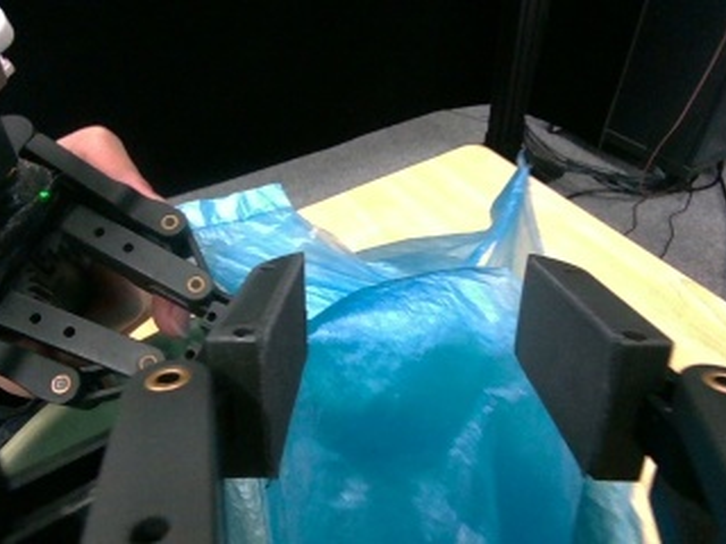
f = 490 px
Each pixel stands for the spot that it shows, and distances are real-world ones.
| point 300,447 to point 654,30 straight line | 1.58m |
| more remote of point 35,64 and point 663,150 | Point 663,150 |
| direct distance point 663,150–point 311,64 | 1.08m |
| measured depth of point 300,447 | 0.14m |
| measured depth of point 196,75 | 1.25m |
